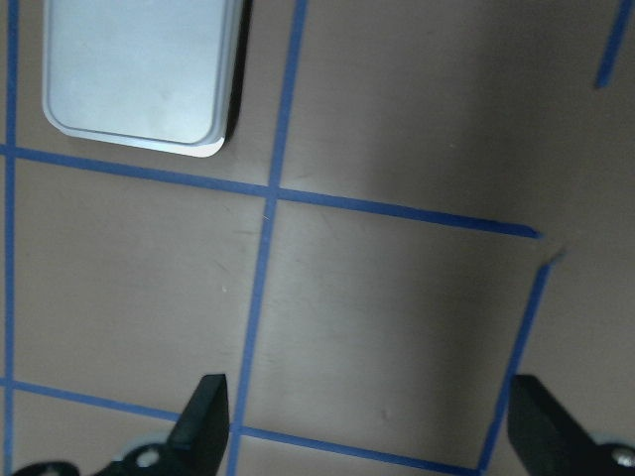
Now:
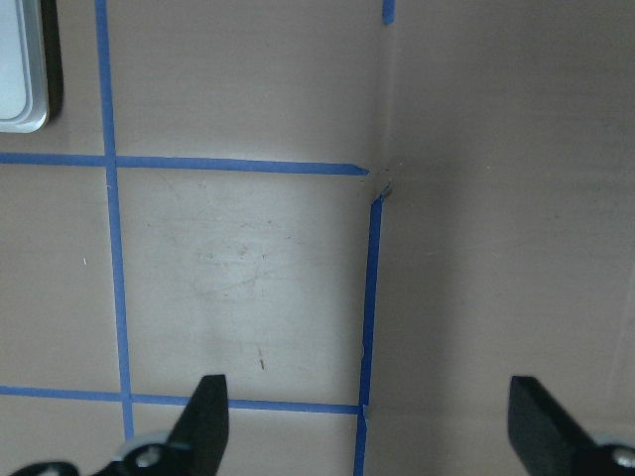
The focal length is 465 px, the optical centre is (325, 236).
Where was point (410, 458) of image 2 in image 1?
out of view
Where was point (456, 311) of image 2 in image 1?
hidden
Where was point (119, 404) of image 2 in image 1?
hidden
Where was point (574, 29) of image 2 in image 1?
out of view
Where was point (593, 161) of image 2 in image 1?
out of view
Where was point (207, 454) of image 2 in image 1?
on the gripper
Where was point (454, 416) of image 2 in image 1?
out of view
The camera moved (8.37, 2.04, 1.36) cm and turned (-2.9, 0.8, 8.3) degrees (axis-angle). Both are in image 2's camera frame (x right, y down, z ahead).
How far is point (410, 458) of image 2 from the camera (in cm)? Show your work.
Same point in image 1: out of view, so can't triangulate
Estimated depth ≈ 48.7 cm
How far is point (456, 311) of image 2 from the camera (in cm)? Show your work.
Same point in image 1: hidden, so can't triangulate
Estimated depth ≈ 44.7 cm
